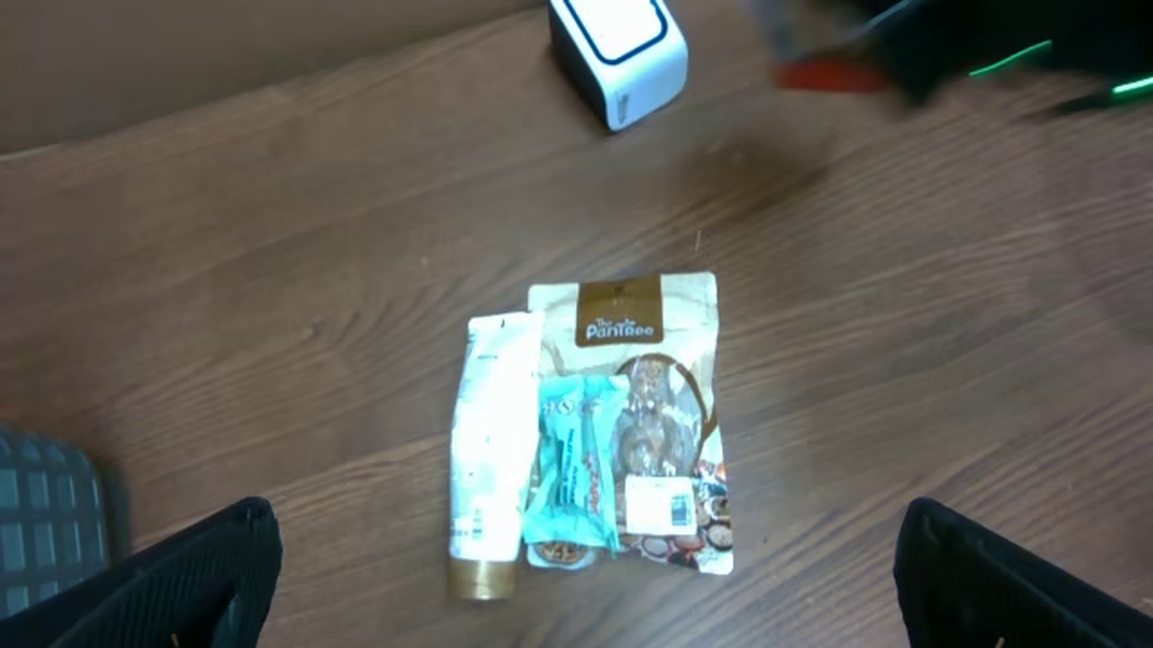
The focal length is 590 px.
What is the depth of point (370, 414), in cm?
48.2
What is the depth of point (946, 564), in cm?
7.6
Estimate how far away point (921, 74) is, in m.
0.29
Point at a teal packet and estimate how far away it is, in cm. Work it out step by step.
Pixel: (570, 515)
Edge pixels: (571, 541), (581, 376)
Apparent span = √((581 − 571)² + (541 − 376)²) = 165 px
Real span ≈ 12.1 cm
Depth = focal length × real span / apparent span = 590 × 12.1 / 165 = 43.3 cm
